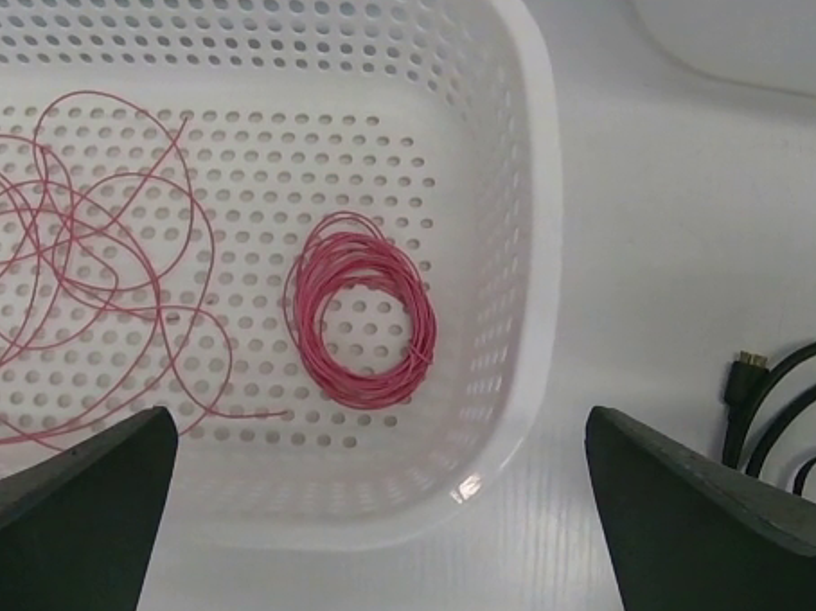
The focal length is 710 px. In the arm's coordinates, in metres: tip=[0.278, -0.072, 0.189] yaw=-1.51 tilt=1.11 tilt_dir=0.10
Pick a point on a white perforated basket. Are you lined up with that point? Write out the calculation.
White perforated basket: pixel (347, 70)
Going straight down, the gripper lands at: (409, 464)
Error right in the image ≈ -0.029 m
Error up in the image ≈ 0.191 m
Image right, in the arm's axes = (cos(yaw), sin(yaw)) = (cos(-1.51), sin(-1.51)) = (0.061, -0.998)
Image up, in the arm's axes = (-sin(yaw), cos(yaw)) = (0.998, 0.061)
Move = error right × image right + error up × image up = -0.029 × (0.061, -0.998) + 0.191 × (0.998, 0.061) = (0.189, 0.041) m
Goal = tip + move = (0.278, -0.072) + (0.189, 0.041) = (0.467, -0.031) m
Distance to move = √(0.189² + 0.041²) = 0.193 m
Lined up (within 0.02 m)? 0.193 ≥ 0.02, so no
